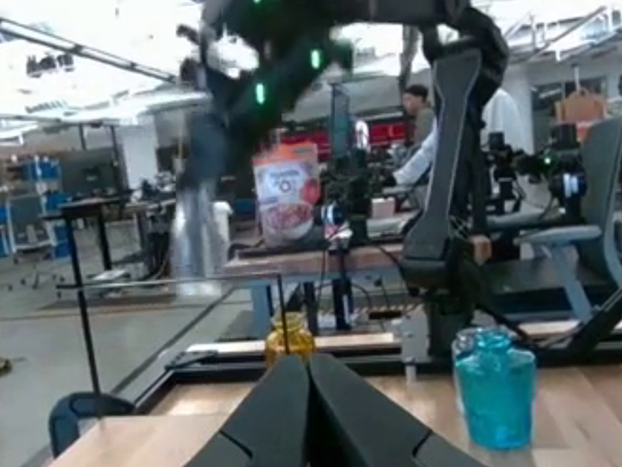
is the spot at (146, 439) further away than 12 in from cam Yep
is the spot at (573, 456) further away than 14 in from cam Yep
is the spot at (120, 259) further away than 110 in from cam Yep
is the spot at (543, 405) further away than 10 in from cam Yep
is the spot at (409, 21) further away than 22 in from cam Yep
is the spot at (286, 4) further away than 40 in from cam Nope
